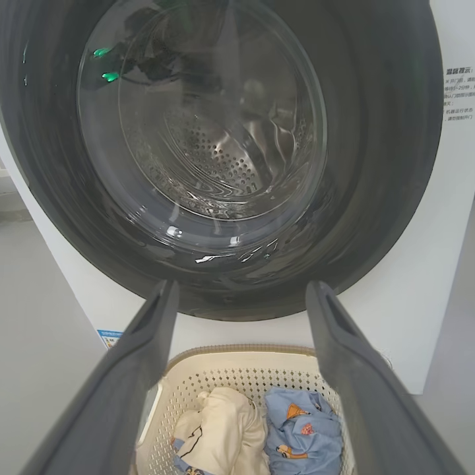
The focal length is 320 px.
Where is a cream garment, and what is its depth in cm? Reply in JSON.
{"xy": [220, 431], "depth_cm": 44.7}
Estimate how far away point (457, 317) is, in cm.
68.2
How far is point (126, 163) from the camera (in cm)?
43.7
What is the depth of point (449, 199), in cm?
34.3
